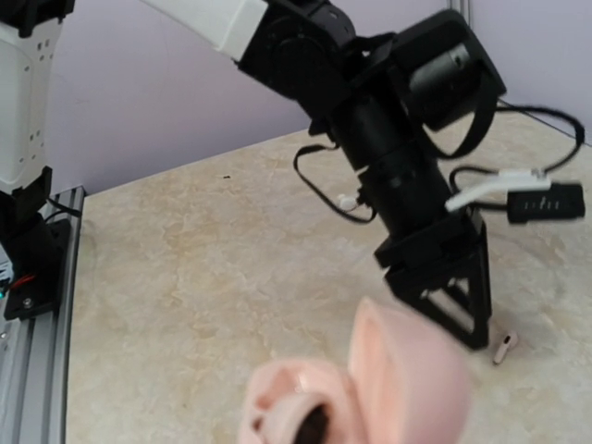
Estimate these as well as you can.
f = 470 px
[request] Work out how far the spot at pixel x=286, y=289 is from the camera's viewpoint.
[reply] About 18.4 inches.
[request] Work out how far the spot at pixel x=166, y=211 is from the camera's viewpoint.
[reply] About 25.2 inches.
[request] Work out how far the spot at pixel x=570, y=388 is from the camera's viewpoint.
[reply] About 12.4 inches.
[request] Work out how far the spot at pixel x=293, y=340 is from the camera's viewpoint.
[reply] About 16.1 inches.
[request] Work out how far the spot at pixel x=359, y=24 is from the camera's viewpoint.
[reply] About 31.0 inches.
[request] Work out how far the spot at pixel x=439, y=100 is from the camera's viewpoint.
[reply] About 11.7 inches.
